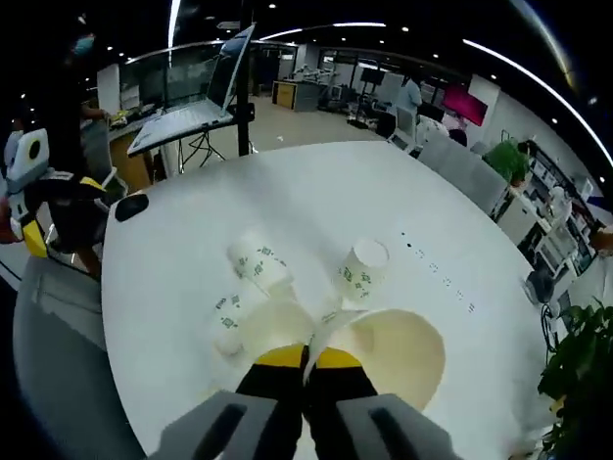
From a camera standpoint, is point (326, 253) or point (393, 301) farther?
point (326, 253)

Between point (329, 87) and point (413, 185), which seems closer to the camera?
point (413, 185)

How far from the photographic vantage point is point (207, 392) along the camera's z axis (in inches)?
6.75

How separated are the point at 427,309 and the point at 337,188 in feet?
1.199

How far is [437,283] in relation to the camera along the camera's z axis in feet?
1.144

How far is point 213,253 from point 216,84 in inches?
20.08

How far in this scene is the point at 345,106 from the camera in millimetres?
4513

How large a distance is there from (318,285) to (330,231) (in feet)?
0.423

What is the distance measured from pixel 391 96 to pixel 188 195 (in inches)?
200.10

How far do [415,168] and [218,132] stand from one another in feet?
9.554

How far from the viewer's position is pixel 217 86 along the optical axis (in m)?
0.450

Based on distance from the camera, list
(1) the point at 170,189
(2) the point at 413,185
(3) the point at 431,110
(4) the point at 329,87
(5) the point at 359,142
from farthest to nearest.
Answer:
(4) the point at 329,87 → (3) the point at 431,110 → (5) the point at 359,142 → (2) the point at 413,185 → (1) the point at 170,189

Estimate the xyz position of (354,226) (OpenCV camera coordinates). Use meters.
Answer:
(0.103, -0.008, 0.431)

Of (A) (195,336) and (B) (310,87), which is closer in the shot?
(A) (195,336)

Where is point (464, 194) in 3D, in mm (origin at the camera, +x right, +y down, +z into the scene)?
(717, -176, 724)

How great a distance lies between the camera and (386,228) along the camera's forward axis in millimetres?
443

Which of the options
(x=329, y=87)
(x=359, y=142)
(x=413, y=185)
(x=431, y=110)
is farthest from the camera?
(x=329, y=87)

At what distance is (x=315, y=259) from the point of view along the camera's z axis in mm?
351

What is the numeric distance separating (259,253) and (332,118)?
4.655 m

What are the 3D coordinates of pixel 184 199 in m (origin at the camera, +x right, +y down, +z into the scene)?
(-0.288, -0.077, 0.424)

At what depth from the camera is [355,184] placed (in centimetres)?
56.5

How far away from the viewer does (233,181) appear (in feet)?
1.618

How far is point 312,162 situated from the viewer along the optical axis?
0.623 meters
